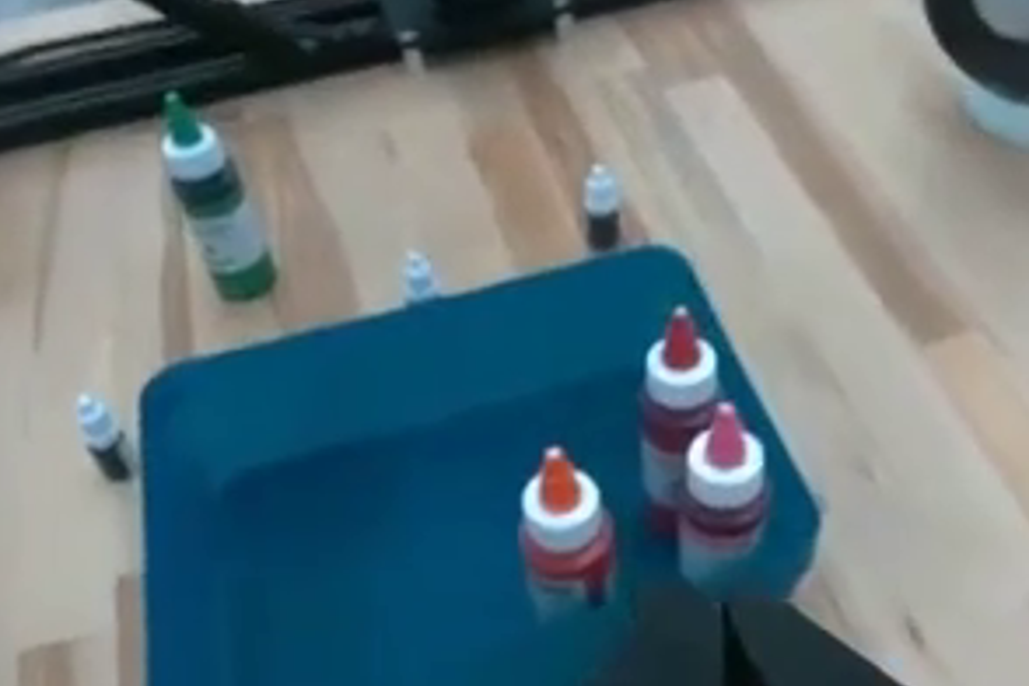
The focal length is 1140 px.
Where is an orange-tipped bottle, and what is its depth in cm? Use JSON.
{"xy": [568, 537], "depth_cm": 40.1}
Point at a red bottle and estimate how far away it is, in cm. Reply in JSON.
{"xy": [684, 362], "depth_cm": 43.8}
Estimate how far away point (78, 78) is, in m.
0.777
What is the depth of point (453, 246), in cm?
65.5
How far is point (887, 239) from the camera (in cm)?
63.1
